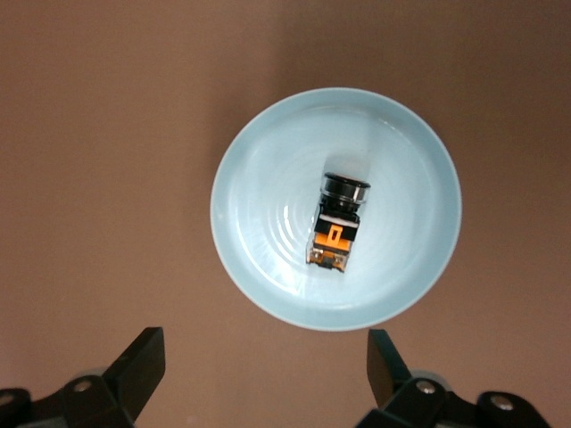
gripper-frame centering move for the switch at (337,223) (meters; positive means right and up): [+0.044, +0.052]
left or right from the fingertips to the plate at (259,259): left
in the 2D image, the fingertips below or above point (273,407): above
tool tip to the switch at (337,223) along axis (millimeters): 80
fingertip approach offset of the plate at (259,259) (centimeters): 12.0
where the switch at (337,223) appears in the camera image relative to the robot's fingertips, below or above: above
